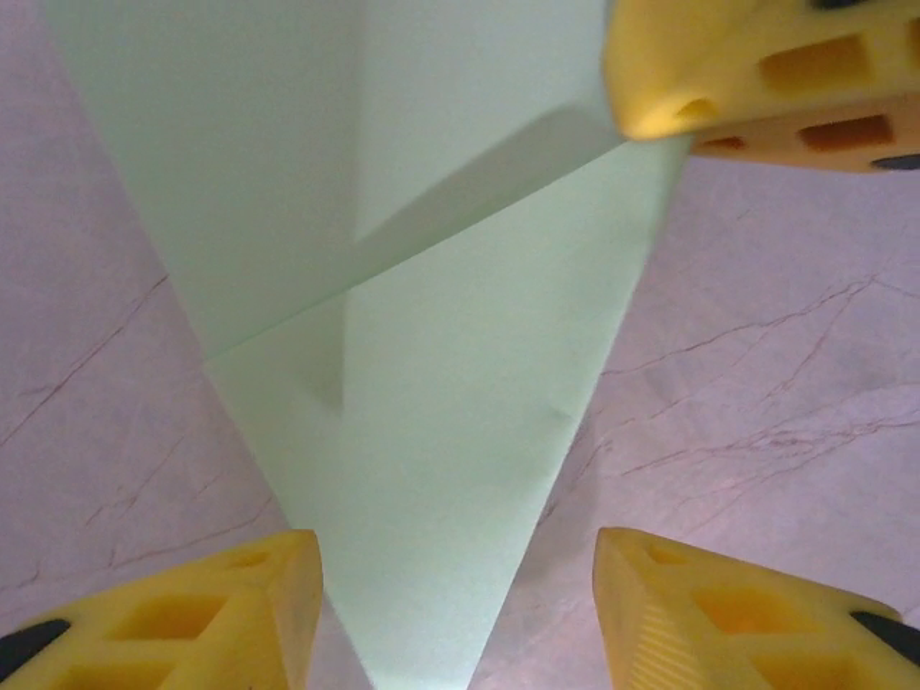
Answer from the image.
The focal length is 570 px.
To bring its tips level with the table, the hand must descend 35 mm.
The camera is 130 mm above the table.
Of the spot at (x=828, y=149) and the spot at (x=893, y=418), the spot at (x=893, y=418) is lower.
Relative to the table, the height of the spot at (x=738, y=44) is 81 mm.
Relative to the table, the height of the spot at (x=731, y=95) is 73 mm.
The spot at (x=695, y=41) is 75 mm above the table.
